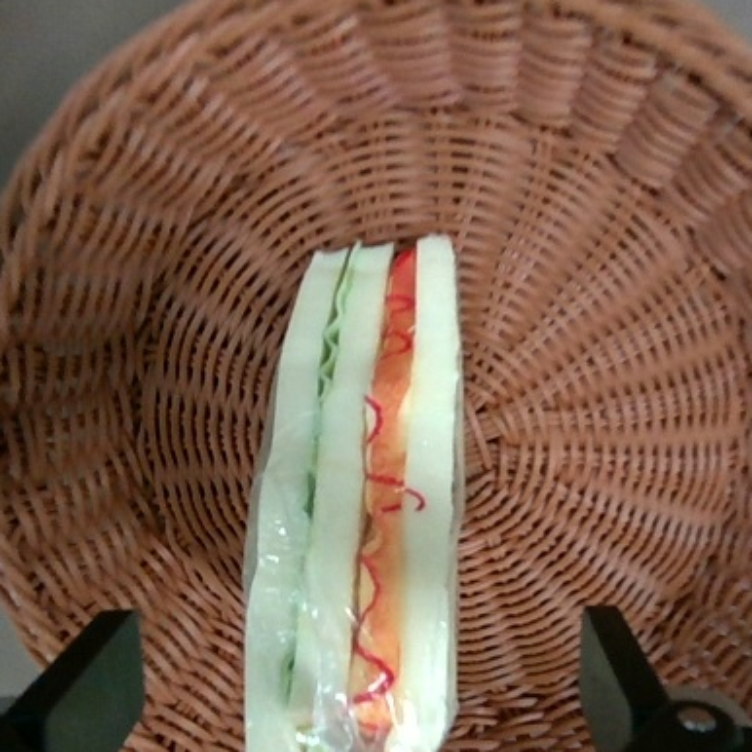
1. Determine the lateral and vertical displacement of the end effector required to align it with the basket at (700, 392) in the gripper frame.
Move the gripper 0.096 meters to the right and 0.038 meters up.
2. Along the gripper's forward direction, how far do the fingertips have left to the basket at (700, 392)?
Around 0.104 meters to go.
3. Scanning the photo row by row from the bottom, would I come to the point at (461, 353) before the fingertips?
No.
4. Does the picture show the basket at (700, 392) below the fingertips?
No.
